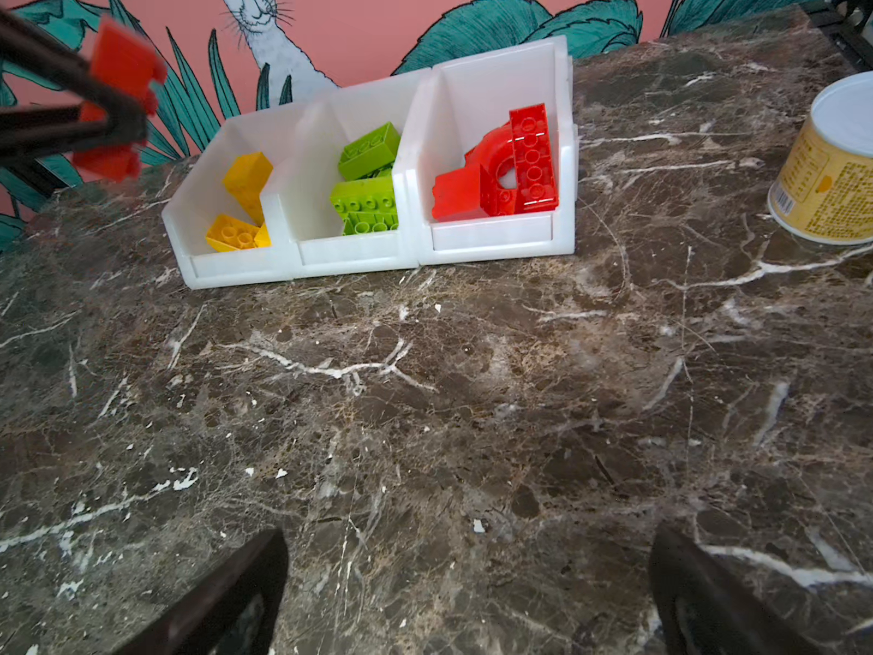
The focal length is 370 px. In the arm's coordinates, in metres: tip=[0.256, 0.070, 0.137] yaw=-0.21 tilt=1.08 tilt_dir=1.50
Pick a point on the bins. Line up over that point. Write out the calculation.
Bins: pixel (489, 238)
Where the gripper would land: (524, 579)
Offset right in the picture ≈ -0.005 m
Offset up in the picture ≈ 0.200 m
Picture right, in the arm's axes = (cos(yaw), sin(yaw)) = (cos(-0.21), sin(-0.21)) = (0.978, -0.208)
Picture up, in the arm's axes = (-sin(yaw), cos(yaw)) = (0.208, 0.978)
Move = offset right * picture right + offset up * picture up = -0.005 * (0.978, -0.208) + 0.200 * (0.208, 0.978) = (0.037, 0.197) m
New position = tip + move = (0.256, 0.070) + (0.037, 0.197) = (0.293, 0.267) m
Length of the move = sqrt(0.037^2 + 0.197^2) = 0.200 m
Lined up before moving (within 0.02 m)? 0.200 >= 0.02, so no
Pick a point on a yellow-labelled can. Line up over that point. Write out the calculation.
Yellow-labelled can: pixel (868, 164)
Where the gripper would land: (524, 579)
Offset right in the picture ≈ 0.213 m
Offset up in the picture ≈ 0.179 m
Picture right, in the arm's axes = (cos(yaw), sin(yaw)) = (cos(-0.21), sin(-0.21)) = (0.978, -0.208)
Picture up, in the arm's axes = (-sin(yaw), cos(yaw)) = (0.208, 0.978)
Move = offset right * picture right + offset up * picture up = 0.213 * (0.978, -0.208) + 0.179 * (0.208, 0.978) = (0.246, 0.131) m
New position = tip + move = (0.256, 0.070) + (0.246, 0.131) = (0.502, 0.201) m
Length of the move = sqrt(0.246^2 + 0.131^2) = 0.279 m
Lined up before moving (within 0.02 m)? 0.279 >= 0.02, so no
